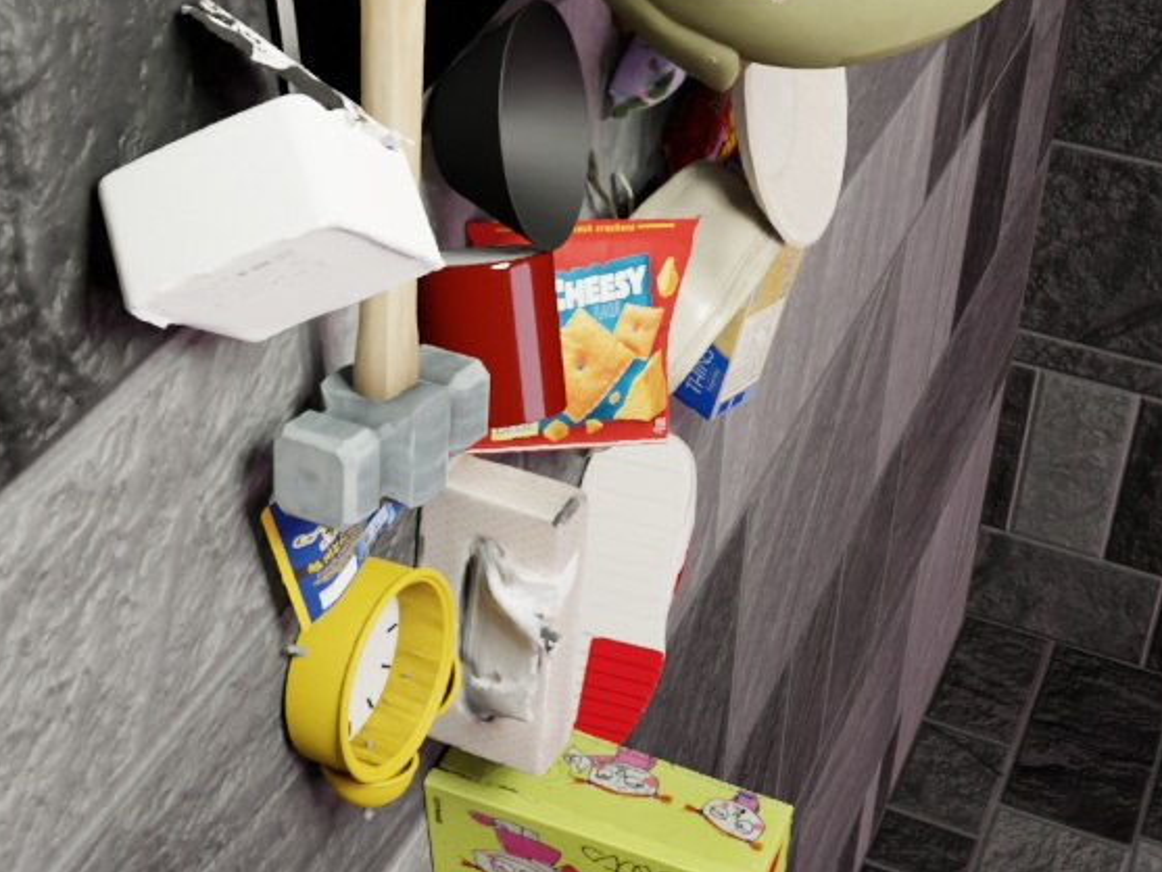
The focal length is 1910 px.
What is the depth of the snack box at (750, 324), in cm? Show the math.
Edges: (802, 253), (682, 405)
Real size ~ 13.9 cm
Size in the image = sqrt((802 - 682)**2 + (405 - 253)**2) = 194 px
Distance from the camera = focal length * real size / size in the image = 1910 * 13.9 / 194 = 136.9 cm
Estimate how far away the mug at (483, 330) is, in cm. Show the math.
Edges: (493, 264), (493, 430)
Real size ~ 8.5 cm
Size in the image = 430 - 264 = 166 px
Distance from the camera = focal length * real size / size in the image = 1910 * 8.5 / 166 = 97.8 cm
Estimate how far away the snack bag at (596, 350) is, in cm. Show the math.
Edges: (587, 219), (585, 447)
Real size ~ 12.8 cm
Size in the image = sqrt((587 - 585)**2 + (447 - 219)**2) = 228 px
Distance from the camera = focal length * real size / size in the image = 1910 * 12.8 / 228 = 107.2 cm
